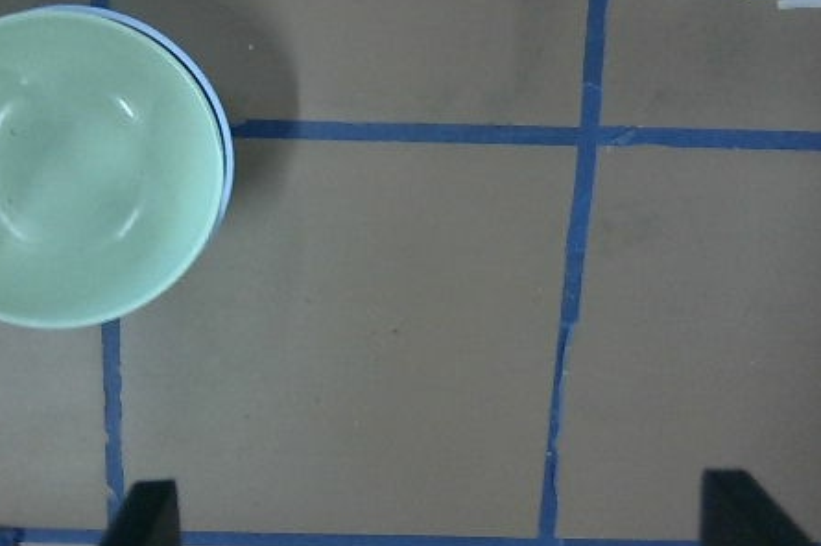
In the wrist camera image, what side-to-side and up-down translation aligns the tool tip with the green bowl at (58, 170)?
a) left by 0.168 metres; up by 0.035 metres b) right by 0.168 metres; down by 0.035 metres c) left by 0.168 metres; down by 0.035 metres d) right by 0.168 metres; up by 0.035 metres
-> a
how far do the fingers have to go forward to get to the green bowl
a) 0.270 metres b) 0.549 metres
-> a
